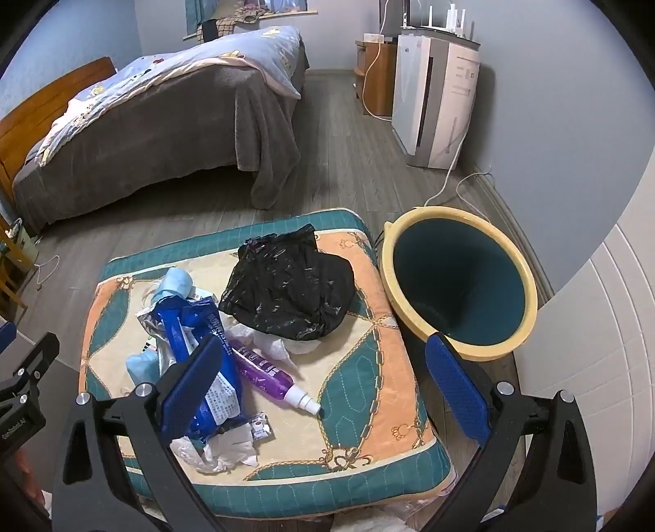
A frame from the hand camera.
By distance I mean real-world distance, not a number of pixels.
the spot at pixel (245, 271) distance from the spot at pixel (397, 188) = 0.759m
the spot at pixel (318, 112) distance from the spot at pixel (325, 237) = 1.397m
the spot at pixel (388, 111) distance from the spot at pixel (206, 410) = 1.684m
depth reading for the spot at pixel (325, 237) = 0.387m
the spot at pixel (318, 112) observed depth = 1.407m
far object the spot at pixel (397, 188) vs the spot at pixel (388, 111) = the spot at pixel (388, 111)
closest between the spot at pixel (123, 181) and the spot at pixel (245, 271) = the spot at pixel (245, 271)
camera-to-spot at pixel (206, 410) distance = 0.186m
